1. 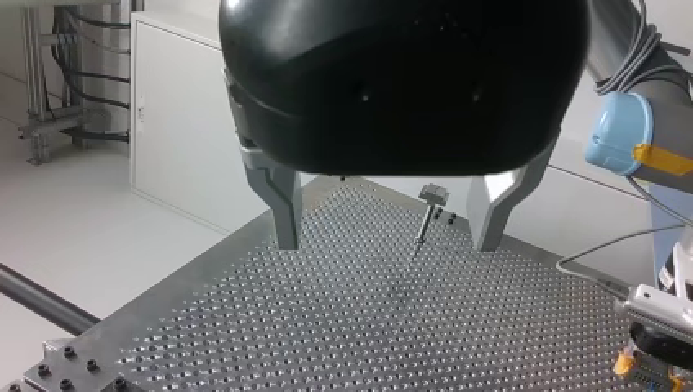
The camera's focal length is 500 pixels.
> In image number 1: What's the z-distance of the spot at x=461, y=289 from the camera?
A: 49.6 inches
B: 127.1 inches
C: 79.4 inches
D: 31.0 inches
D
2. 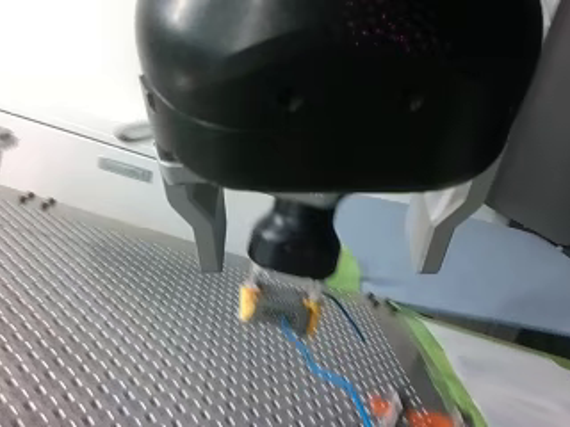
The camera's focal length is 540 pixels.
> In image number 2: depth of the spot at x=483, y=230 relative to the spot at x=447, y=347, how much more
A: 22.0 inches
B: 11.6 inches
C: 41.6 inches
A
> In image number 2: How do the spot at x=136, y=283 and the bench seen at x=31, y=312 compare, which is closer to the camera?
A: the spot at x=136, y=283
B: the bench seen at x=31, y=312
B
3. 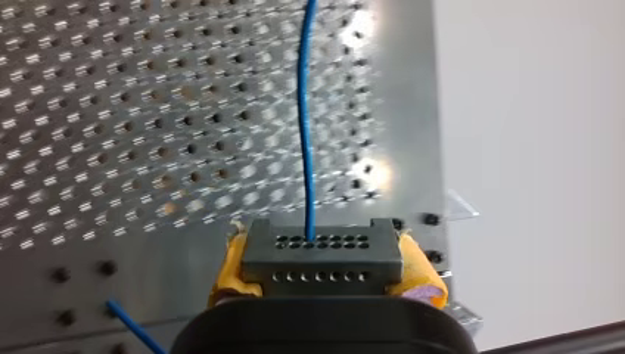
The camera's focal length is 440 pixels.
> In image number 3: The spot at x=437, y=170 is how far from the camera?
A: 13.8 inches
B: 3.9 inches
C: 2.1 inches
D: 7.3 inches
A
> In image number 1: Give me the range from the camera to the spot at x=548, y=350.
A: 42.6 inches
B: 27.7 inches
B
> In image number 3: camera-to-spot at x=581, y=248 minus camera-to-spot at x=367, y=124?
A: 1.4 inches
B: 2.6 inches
B
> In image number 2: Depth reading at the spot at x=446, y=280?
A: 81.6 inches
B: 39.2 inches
B
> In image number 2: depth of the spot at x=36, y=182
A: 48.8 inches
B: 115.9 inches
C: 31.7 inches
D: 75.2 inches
A
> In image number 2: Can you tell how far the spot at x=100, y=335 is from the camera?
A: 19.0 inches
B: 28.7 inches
A
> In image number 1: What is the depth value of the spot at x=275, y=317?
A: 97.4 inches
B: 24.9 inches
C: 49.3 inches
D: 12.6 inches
B
